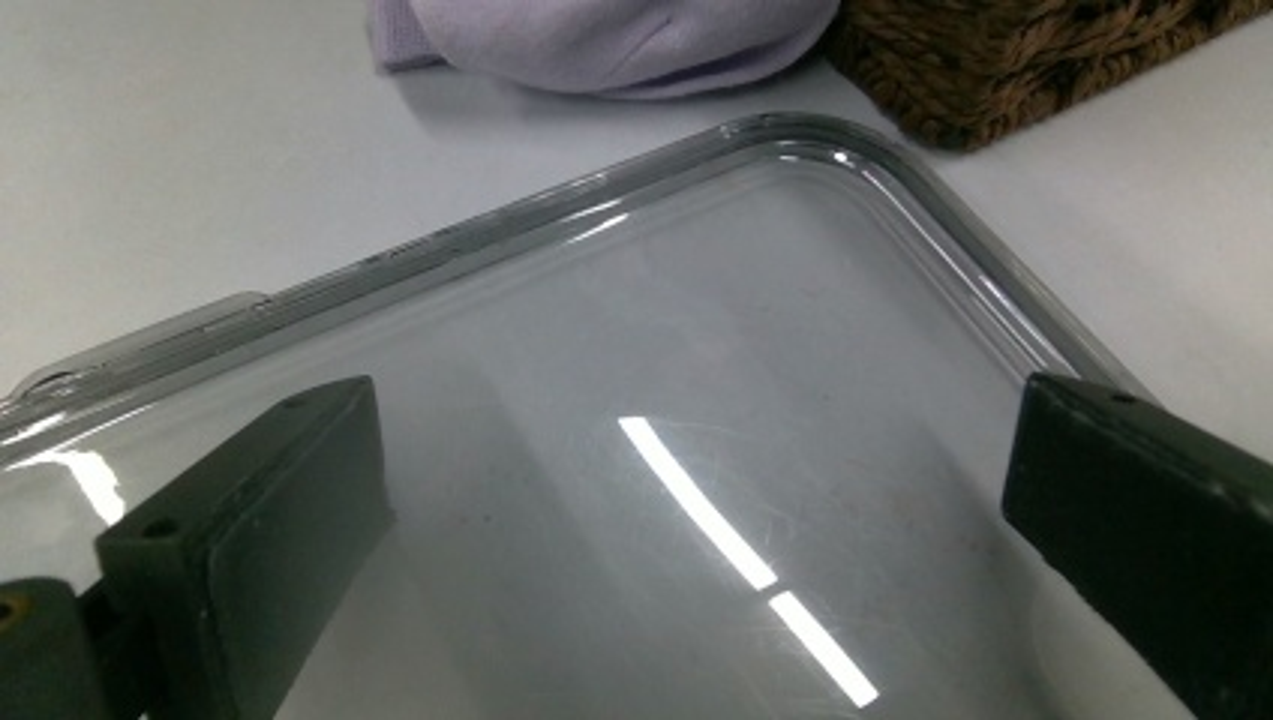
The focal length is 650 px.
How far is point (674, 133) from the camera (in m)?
0.141
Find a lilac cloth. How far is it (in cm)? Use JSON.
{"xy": [625, 49], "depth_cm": 12.5}
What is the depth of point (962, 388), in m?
0.112
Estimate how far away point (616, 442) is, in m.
0.108
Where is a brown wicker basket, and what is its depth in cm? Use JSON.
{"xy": [971, 67], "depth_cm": 11.9}
